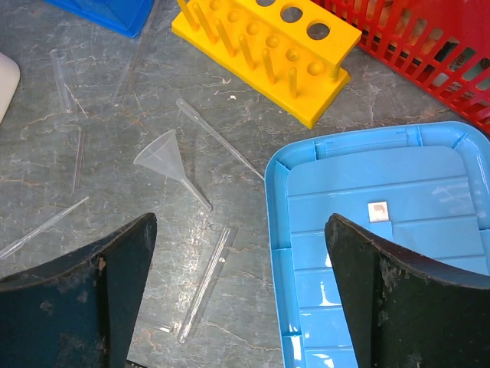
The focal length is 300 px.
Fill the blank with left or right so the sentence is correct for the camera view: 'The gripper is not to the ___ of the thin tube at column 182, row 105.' left
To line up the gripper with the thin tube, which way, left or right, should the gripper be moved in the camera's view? left
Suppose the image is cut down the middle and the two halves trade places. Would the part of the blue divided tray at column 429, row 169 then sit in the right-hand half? no
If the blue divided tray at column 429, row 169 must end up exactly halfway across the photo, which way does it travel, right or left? left
